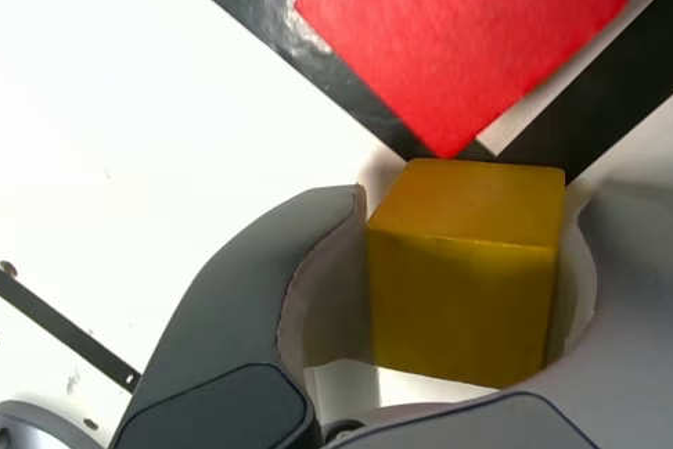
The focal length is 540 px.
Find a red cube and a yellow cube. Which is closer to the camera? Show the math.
Red cube: pixel (460, 9), depth ≈ 8.7 cm
Yellow cube: pixel (465, 270), depth ≈ 10.8 cm
Depths: 8.7 < 10.8
Answer: red cube
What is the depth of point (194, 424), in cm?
6.9
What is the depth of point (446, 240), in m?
0.106
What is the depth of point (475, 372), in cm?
11.8
